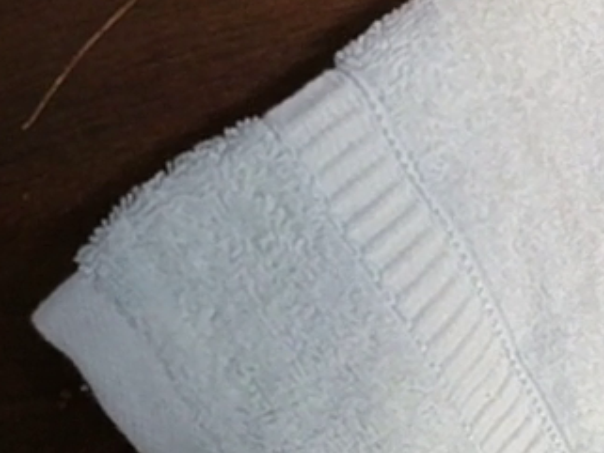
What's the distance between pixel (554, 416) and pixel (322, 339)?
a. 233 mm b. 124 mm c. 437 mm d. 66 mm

d. 66 mm

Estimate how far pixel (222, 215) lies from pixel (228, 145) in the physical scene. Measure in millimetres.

14 mm

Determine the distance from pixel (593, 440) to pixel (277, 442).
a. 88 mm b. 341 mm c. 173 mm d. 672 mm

a. 88 mm

